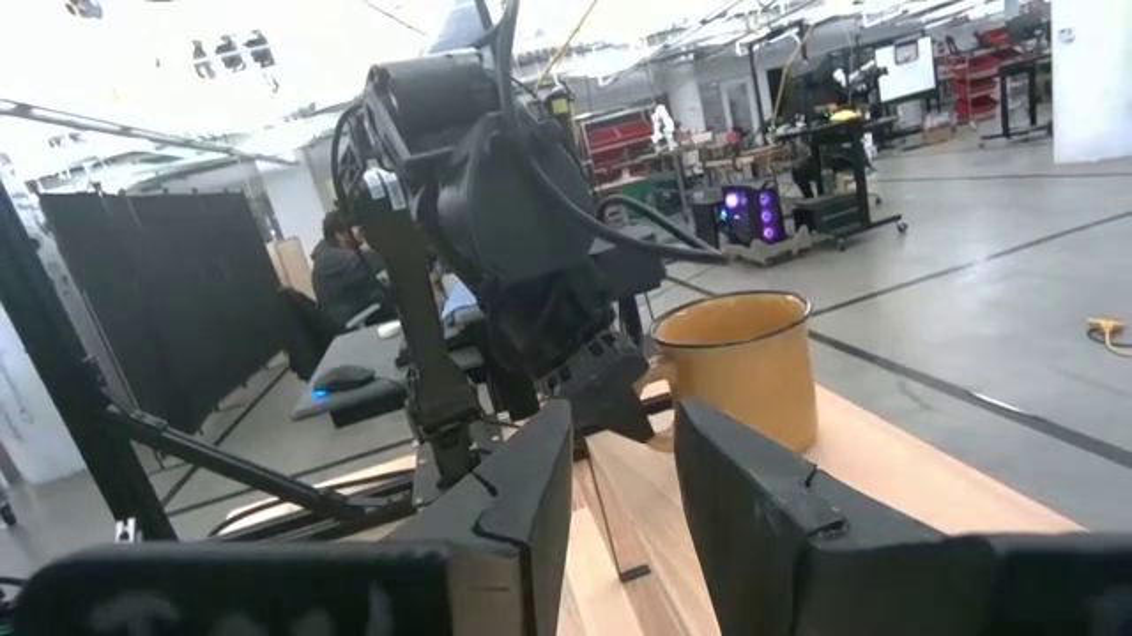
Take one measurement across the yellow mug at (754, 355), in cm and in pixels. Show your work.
Real size ≈ 11.6 cm
Edge pixels: (660, 317), (812, 379)
Size in pixels = sqrt((812 - 660)^2 + (379 - 317)^2) = 164 px
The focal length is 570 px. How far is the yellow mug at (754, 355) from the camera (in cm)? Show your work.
Distance = focal length * real size / size in pixels = 570 * 11.6 / 164 = 40.3 cm
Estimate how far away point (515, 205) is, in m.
0.282
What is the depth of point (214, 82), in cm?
420.4
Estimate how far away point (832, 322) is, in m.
3.192
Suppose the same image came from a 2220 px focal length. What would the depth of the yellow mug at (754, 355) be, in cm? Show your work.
Distance = focal length * real size / size in pixels = 2220 * 11.6 / 164 = 157.0 cm
